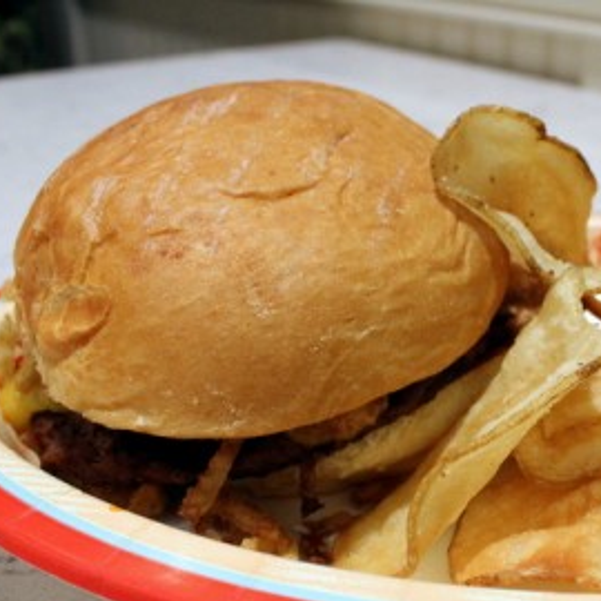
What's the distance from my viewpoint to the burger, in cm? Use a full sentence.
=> The burger appears at a camera distance of 36.6 centimeters.
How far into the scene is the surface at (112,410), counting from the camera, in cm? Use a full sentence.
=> The surface at (112,410) sits 37.3 centimeters from the camera.
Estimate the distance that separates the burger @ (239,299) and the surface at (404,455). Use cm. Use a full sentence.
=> Measured point to point, the burger @ (239,299) and the surface at (404,455) are 6.4 centimeters apart.
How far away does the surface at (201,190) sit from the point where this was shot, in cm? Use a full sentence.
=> The picture puts the surface at (201,190) at a depth of 37.7 centimeters.
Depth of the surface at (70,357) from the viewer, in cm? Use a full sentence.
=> Measured from the camera, the surface at (70,357) is 37.8 centimeters away.
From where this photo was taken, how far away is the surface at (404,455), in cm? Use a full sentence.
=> The depth at the surface at (404,455) is 40.4 centimeters.
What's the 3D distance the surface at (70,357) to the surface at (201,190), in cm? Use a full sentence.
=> The Euclidean distance from the surface at (70,357) to the surface at (201,190) measures 5.1 centimeters.
